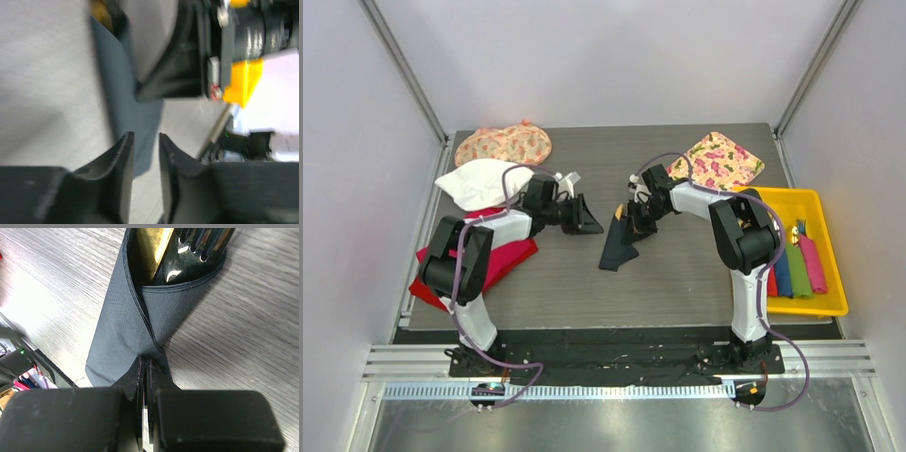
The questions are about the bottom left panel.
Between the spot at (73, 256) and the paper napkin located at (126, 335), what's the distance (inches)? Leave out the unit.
2.9
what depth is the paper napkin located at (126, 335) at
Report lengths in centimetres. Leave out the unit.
13.8
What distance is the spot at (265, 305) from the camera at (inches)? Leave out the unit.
3.0
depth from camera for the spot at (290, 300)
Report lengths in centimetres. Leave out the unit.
6.9
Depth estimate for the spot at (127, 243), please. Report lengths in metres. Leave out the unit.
0.095
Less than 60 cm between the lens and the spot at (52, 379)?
Yep.
